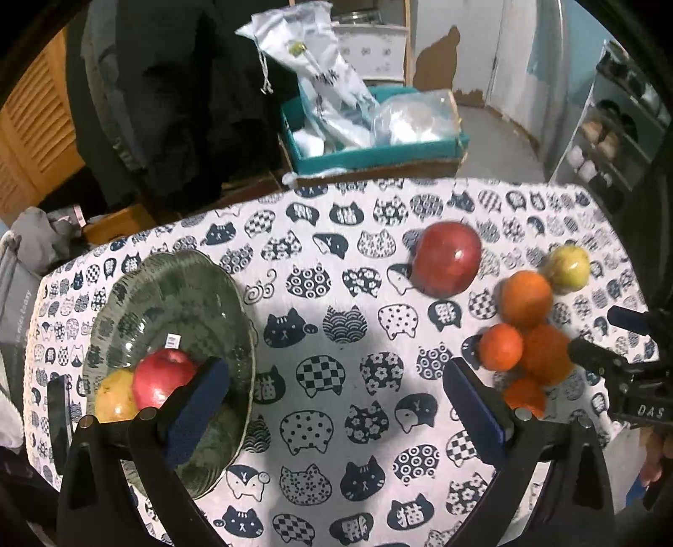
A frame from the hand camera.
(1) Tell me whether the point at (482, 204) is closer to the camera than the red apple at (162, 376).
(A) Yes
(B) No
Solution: (B)
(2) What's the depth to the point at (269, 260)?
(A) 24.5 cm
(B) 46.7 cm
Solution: (A)
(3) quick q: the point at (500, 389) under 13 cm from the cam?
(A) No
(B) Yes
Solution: (A)
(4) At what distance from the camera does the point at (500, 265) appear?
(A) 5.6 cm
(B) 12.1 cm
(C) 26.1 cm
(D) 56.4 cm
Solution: (C)
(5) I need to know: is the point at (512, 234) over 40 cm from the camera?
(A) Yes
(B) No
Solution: (B)
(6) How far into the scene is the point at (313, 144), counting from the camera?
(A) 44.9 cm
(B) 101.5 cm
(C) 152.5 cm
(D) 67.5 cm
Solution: (A)
